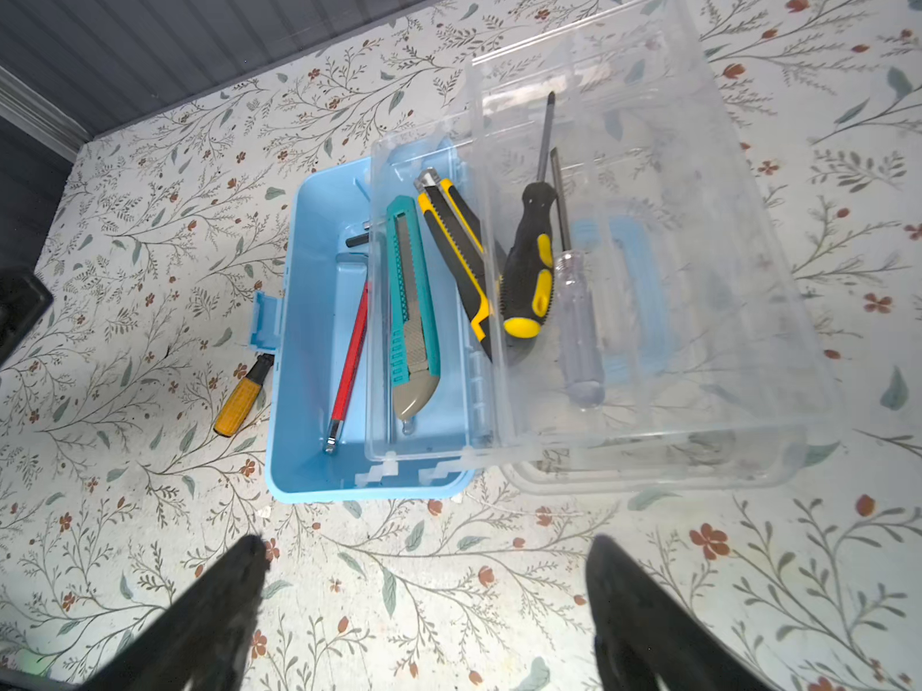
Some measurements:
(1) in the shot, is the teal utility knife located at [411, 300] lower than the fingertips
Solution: no
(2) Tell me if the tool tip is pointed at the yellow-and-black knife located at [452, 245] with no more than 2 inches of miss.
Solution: yes
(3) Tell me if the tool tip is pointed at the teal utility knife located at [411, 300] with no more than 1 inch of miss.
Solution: yes
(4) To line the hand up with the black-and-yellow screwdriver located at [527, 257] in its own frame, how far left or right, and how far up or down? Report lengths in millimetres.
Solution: right by 53 millimetres; up by 33 millimetres
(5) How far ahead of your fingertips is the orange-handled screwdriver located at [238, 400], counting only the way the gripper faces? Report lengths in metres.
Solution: 0.253 metres
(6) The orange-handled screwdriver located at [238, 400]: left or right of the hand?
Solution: left
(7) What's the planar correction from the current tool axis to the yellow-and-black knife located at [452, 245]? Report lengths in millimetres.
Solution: right by 21 millimetres; up by 22 millimetres
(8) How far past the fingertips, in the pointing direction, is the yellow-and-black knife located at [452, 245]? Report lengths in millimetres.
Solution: 198 millimetres
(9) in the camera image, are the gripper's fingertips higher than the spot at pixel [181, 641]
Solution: yes
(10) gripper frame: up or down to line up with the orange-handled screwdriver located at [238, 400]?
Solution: down
